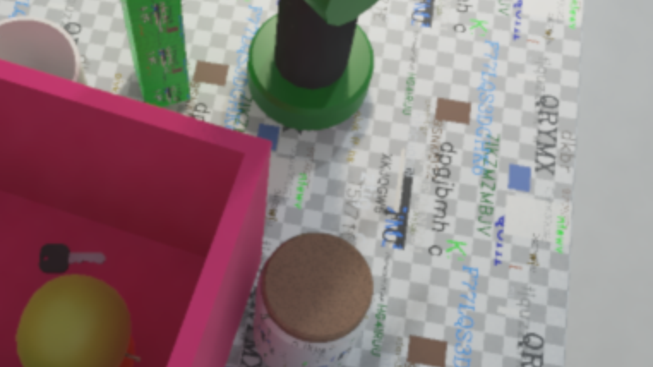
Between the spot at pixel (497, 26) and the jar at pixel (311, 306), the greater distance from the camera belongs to the spot at pixel (497, 26).
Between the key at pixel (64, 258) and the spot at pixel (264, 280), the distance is 204 mm.
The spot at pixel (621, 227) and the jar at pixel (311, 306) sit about 1251 mm from each other.
